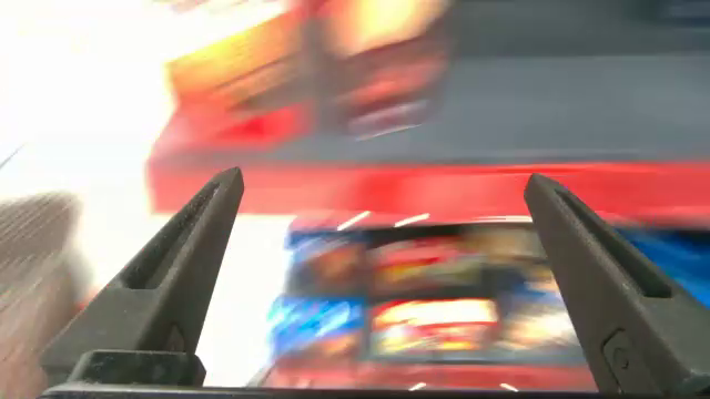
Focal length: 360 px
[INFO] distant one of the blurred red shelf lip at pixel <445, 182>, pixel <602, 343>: blurred red shelf lip at pixel <445, 182>
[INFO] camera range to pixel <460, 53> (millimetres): 332
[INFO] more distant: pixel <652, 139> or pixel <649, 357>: pixel <652, 139>
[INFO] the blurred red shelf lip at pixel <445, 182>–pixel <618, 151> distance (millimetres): 117
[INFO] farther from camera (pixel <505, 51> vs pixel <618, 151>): pixel <505, 51>
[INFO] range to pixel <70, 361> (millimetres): 61
